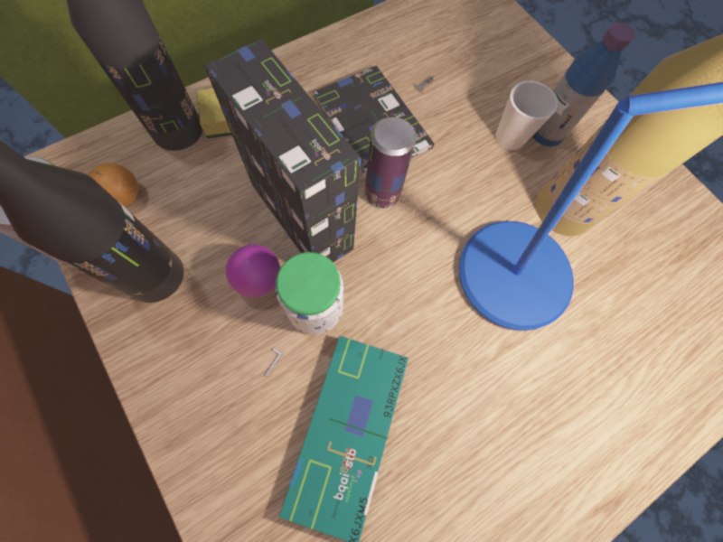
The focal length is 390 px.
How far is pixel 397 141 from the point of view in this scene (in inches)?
17.45

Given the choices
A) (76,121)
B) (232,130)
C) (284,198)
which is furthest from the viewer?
(76,121)

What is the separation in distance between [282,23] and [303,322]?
90.7cm

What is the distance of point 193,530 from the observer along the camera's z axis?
42.5cm

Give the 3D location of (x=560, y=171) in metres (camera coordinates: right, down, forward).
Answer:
(0.266, -0.133, 0.522)

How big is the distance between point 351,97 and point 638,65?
60.02 inches

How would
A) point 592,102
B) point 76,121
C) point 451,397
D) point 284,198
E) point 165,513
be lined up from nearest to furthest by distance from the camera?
1. point 284,198
2. point 451,397
3. point 592,102
4. point 165,513
5. point 76,121

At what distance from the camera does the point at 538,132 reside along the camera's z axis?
1.980ft

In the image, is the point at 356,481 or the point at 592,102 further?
the point at 592,102

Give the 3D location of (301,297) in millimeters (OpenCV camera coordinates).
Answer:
(-61, 27, 397)

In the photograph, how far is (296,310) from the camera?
0.393 m

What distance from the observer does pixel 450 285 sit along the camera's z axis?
0.532 metres

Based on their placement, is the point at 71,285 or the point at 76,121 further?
the point at 76,121

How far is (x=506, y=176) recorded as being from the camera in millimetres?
593

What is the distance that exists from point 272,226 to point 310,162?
0.228 metres

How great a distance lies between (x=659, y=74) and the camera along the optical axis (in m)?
0.358

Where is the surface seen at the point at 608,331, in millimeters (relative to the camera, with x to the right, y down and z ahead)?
(330, 81, 521)

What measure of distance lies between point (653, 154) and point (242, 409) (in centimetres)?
52.3

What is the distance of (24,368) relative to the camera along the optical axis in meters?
0.629

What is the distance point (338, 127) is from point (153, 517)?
0.771 m

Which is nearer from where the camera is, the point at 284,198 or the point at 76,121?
the point at 284,198

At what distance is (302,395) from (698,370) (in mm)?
513

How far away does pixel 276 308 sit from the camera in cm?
51.0
